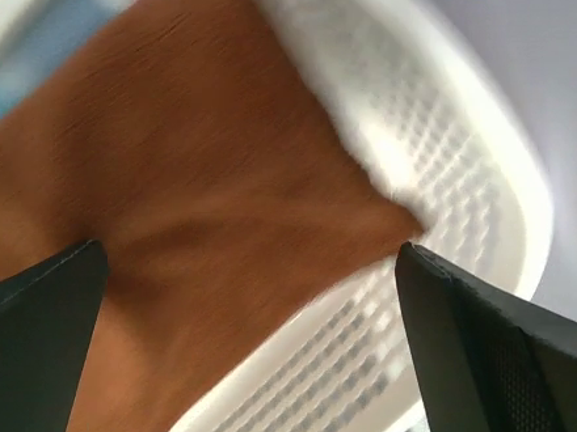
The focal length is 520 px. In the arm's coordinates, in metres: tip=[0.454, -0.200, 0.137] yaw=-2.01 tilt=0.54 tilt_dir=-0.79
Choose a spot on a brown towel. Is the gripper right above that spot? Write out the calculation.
Brown towel: at (180, 145)
Going straight down, the gripper lands at: (230, 211)
Error right in the picture ~ -0.016 m
Error up in the picture ~ 0.025 m
Picture right, in the arm's axes = (cos(yaw), sin(yaw)) = (cos(-2.01), sin(-2.01)) = (-0.425, -0.905)
Picture up, in the arm's axes = (-sin(yaw), cos(yaw)) = (0.905, -0.425)
Move = error right * picture right + error up * picture up = -0.016 * (-0.425, -0.905) + 0.025 * (0.905, -0.425) = (0.029, 0.004) m
Target = tip + move = (0.454, -0.200) + (0.029, 0.004) = (0.483, -0.196) m
Distance to move = sqrt(0.029**2 + 0.004**2) = 0.029 m
Lined up (within 0.02 m)? 0.029 >= 0.02, so no
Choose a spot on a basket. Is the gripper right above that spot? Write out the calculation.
Basket: at (325, 396)
Going straight down, the gripper lands at: (230, 211)
Error right in the picture ~ 0.057 m
Error up in the picture ~ -0.133 m
Picture right, in the arm's axes = (cos(yaw), sin(yaw)) = (cos(-2.01), sin(-2.01)) = (-0.425, -0.905)
Picture up, in the arm's axes = (-sin(yaw), cos(yaw)) = (0.905, -0.425)
Move = error right * picture right + error up * picture up = 0.057 * (-0.425, -0.905) + (-0.133) * (0.905, -0.425) = (-0.145, 0.005) m
Target = tip + move = (0.454, -0.200) + (-0.145, 0.005) = (0.309, -0.195) m
Distance to move = sqrt((-0.145)**2 + 0.005**2) = 0.145 m
Lined up (within 0.02 m)? 0.145 >= 0.02, so no
